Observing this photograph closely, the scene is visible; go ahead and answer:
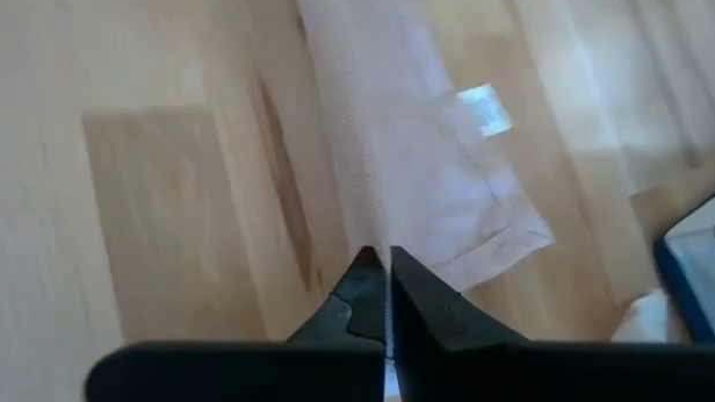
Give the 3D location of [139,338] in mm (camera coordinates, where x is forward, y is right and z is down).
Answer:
(122, -72, 46)

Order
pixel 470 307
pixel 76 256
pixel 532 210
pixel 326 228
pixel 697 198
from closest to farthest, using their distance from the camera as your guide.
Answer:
pixel 470 307, pixel 76 256, pixel 326 228, pixel 532 210, pixel 697 198

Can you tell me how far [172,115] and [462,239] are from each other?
13.4 cm

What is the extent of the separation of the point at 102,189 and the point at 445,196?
137mm

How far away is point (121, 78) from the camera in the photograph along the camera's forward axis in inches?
5.46

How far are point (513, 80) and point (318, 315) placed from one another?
0.196m

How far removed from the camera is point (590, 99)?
0.233m

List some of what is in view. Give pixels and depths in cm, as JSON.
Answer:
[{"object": "small white tag", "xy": [481, 108], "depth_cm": 19.9}]

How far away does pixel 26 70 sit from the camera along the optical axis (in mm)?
128

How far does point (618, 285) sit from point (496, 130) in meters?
0.109

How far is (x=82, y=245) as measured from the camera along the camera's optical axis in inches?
4.82

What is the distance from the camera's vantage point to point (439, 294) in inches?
2.91

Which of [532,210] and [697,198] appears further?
[697,198]

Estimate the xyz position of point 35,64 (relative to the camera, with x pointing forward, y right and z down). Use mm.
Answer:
(130, -114, -48)

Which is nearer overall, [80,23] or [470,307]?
[470,307]

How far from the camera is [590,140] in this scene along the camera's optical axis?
0.225 m

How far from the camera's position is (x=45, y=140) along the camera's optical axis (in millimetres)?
126

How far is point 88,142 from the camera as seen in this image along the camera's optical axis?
0.426ft
